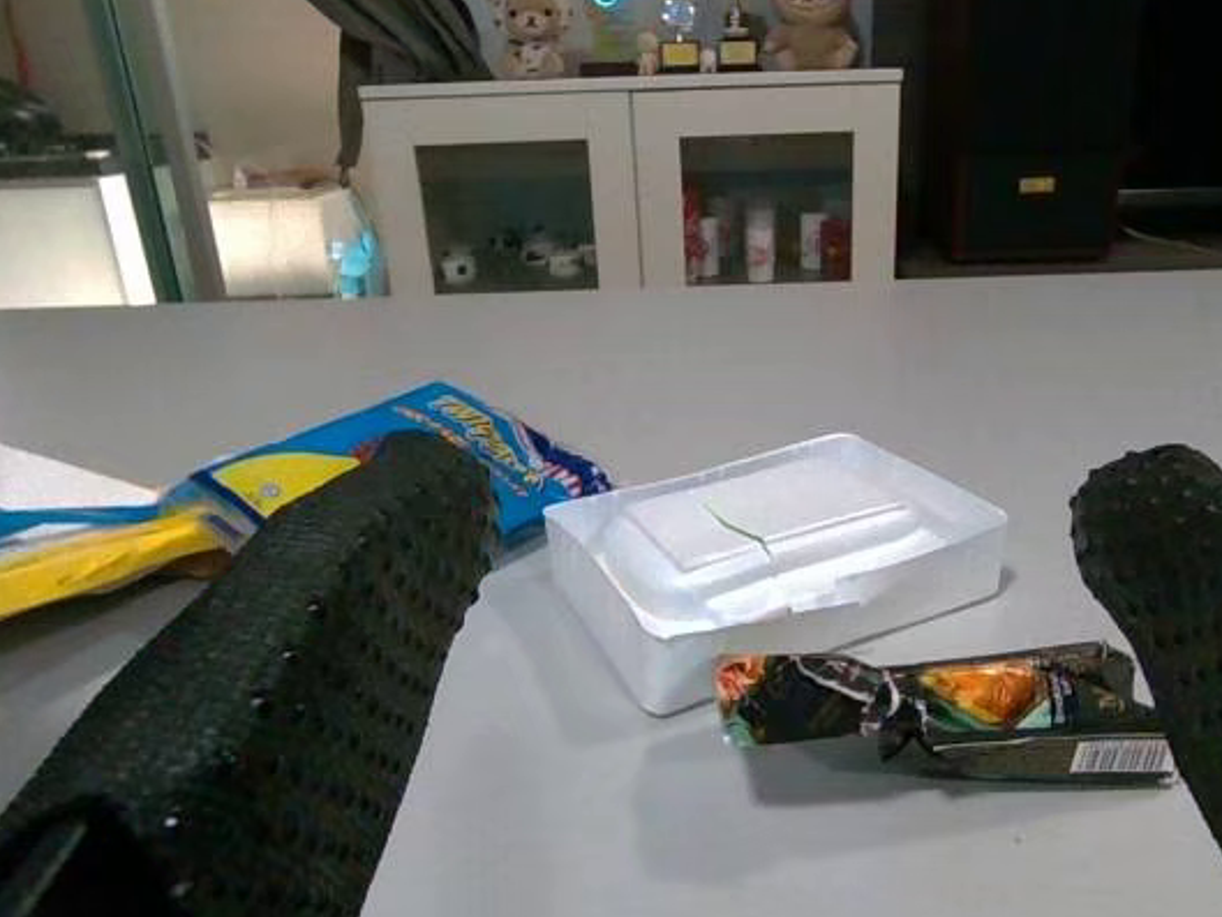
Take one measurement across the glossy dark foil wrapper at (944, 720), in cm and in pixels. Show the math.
Physical size ~ 2.8 cm
Edge pixels: (944, 661), (944, 772)
Size in the image = 772 - 661 = 111 px
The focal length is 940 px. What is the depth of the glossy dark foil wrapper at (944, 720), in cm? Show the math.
Depth = focal length * physical size / size in the image = 940 * 2.8 / 111 = 23.7 cm
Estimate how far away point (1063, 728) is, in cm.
24.3
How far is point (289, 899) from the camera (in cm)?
6.1
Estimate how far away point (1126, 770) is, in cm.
24.9
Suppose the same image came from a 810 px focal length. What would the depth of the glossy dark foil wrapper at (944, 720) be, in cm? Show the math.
Depth = focal length * physical size / size in the image = 810 * 2.8 / 111 = 20.4 cm
